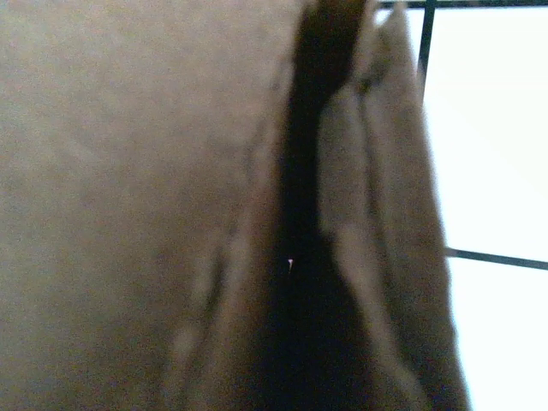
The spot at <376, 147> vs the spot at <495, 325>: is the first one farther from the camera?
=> No
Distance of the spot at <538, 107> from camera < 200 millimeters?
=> Yes
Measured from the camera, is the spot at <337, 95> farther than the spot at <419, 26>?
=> No
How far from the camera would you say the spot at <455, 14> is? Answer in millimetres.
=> 135 millimeters
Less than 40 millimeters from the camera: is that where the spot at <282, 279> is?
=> No
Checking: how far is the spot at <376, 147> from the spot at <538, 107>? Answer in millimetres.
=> 76 millimeters
